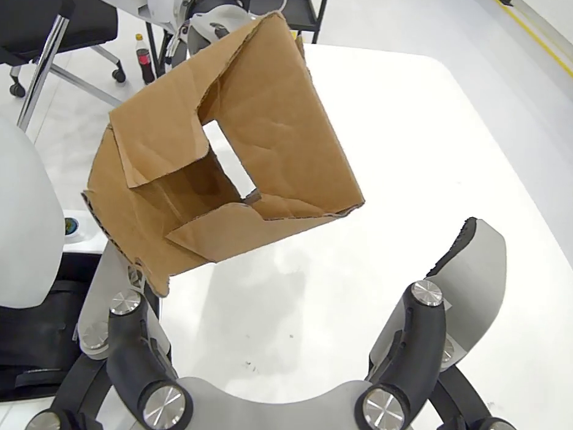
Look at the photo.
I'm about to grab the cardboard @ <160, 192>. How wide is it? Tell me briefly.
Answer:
Edge to edge, the cardboard @ <160, 192> spans 9.1 cm.
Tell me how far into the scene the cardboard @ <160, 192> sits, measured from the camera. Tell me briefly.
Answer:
Measured from the camera, the cardboard @ <160, 192> is 12.2 cm away.
